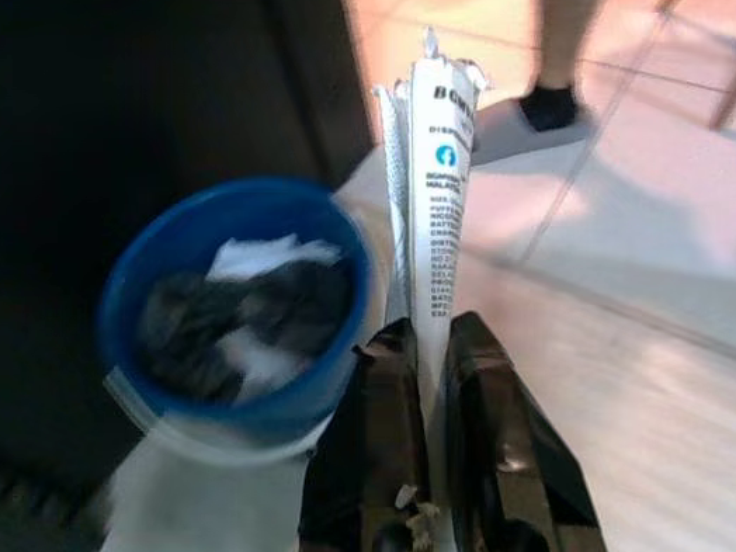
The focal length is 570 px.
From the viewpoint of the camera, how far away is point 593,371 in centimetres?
73.9

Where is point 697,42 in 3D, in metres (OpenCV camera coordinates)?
(0.616, -0.436, 1.058)

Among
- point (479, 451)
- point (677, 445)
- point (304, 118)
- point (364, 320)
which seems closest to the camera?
point (479, 451)

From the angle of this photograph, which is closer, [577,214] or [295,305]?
[295,305]

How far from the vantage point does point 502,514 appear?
2.51 inches

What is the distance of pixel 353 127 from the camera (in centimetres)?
95.2

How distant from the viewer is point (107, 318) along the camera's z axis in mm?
580

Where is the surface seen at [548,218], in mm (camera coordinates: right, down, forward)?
(284, -91, 894)

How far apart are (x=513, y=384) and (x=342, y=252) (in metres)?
0.59

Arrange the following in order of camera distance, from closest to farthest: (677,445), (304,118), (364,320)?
1. (364,320)
2. (677,445)
3. (304,118)

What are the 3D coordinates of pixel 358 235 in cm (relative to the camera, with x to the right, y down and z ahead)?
(-0.9, -4.4, 60.9)

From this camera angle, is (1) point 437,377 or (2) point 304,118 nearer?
(1) point 437,377

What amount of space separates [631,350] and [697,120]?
1.520 ft

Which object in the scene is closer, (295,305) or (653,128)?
(295,305)

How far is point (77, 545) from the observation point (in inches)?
27.70

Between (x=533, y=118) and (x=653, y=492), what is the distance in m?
0.58

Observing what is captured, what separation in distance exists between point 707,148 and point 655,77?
189mm

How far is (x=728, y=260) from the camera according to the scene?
2.633ft

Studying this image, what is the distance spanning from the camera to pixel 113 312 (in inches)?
23.12

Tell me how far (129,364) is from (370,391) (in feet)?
1.78

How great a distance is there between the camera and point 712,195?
866 mm

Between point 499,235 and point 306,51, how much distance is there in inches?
15.52

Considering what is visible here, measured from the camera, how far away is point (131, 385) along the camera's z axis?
53.9 centimetres
